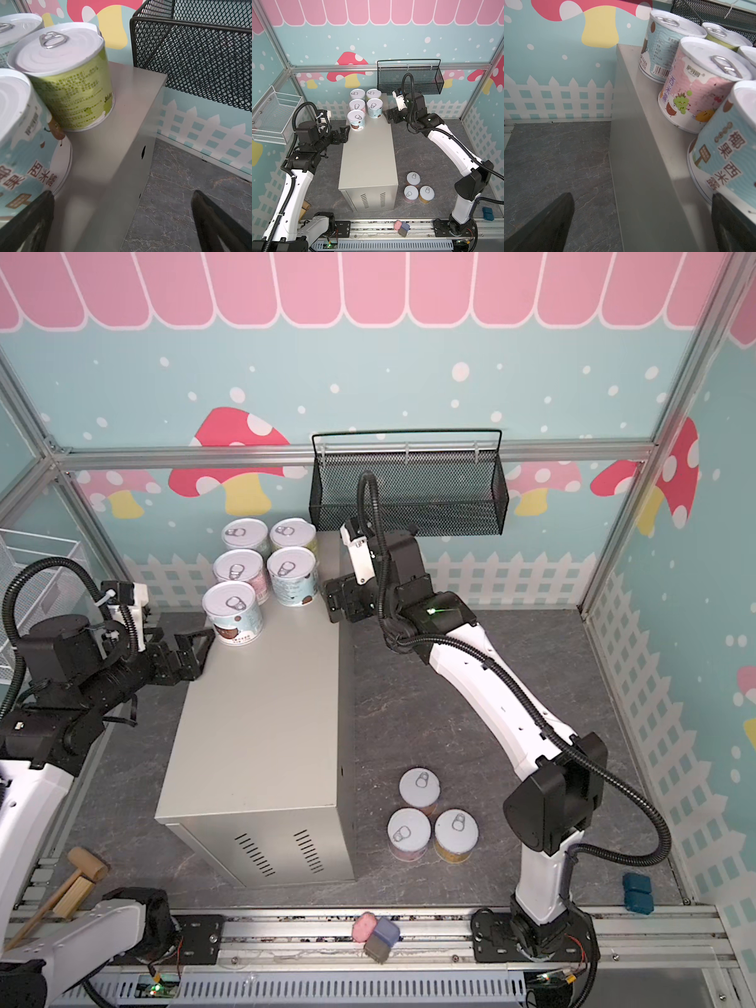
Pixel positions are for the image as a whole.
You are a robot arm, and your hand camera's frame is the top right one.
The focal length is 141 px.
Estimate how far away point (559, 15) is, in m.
0.357
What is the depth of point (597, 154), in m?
0.486
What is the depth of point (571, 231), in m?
0.342
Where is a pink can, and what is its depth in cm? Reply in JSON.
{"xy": [699, 87], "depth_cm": 11.6}
